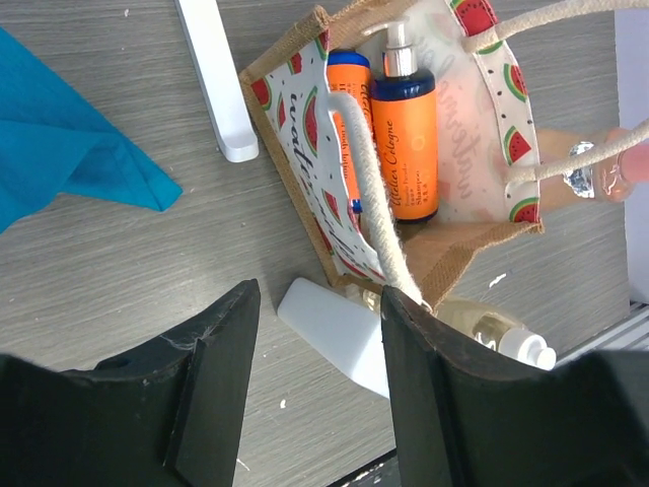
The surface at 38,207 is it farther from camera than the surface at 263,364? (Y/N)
N
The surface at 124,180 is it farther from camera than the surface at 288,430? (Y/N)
N
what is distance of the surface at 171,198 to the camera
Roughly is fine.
33 cm, roughly.
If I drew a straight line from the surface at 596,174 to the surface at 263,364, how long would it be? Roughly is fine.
About 34 cm, straight-line.
